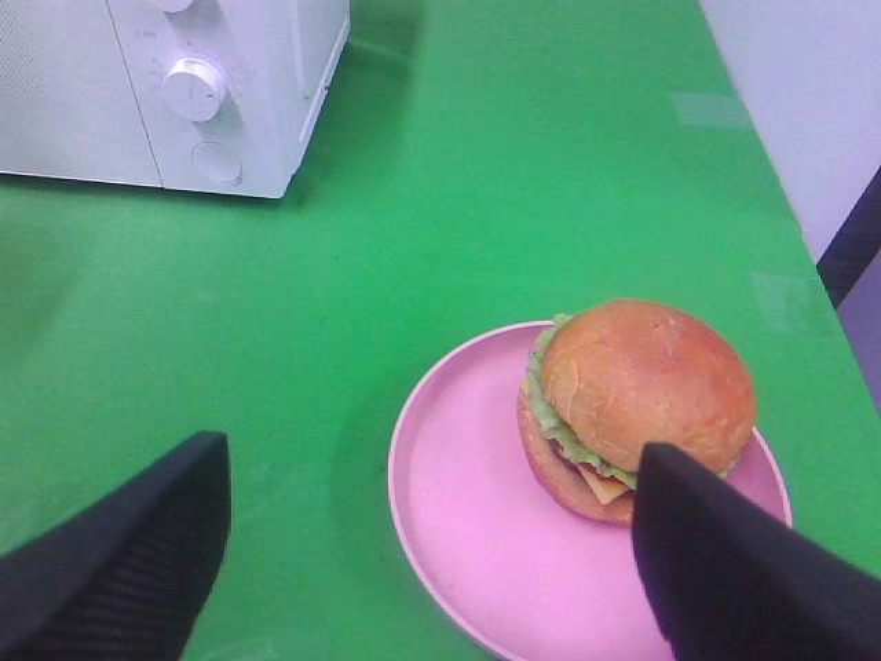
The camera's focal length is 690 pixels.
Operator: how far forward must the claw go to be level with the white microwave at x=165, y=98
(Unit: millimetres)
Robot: 360 mm.
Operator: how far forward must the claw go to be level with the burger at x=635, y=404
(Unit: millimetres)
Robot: 172 mm.
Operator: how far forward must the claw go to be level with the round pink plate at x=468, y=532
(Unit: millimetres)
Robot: 197 mm.
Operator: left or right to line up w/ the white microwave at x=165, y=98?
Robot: Left.
